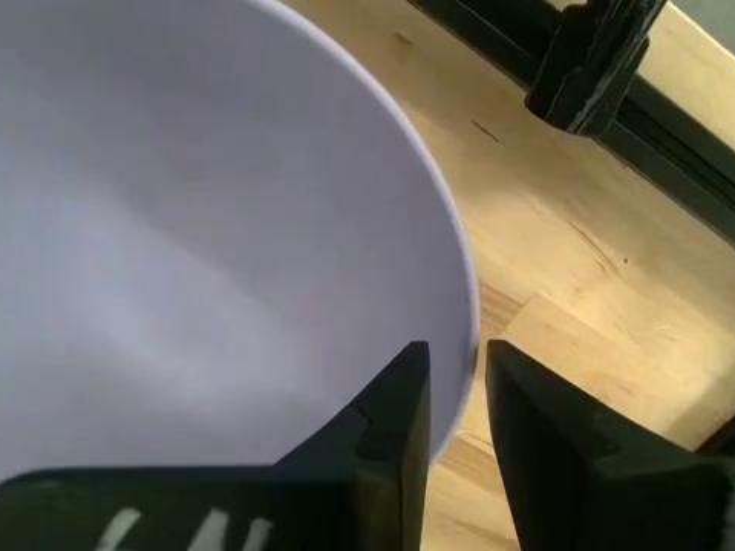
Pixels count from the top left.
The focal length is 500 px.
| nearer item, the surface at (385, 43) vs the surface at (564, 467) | surface at (564, 467) |
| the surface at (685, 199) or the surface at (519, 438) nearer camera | surface at (519, 438) |
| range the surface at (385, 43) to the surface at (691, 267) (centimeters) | 13 |
